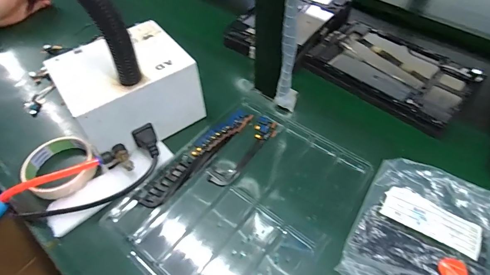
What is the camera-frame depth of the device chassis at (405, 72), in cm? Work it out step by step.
Edges: (328, 35), (463, 107)
Actual size parallel to the image plane ≈ 25.1 cm
Size in pixels = sqrt((463 - 328)^2 + (107 - 35)^2) = 153 px
Focal length ≈ 320 px
Distance = focal length * actual size / size in pixels = 320 * 25.1 / 153 = 52.5 cm
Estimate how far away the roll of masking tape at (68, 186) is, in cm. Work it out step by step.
Edges: (20, 168), (97, 168)
Actual size parallel to the image plane ≈ 10.1 cm
Size in pixels = 97 - 20 = 77 px
Distance = focal length * actual size / size in pixels = 320 * 10.1 / 77 = 42.0 cm
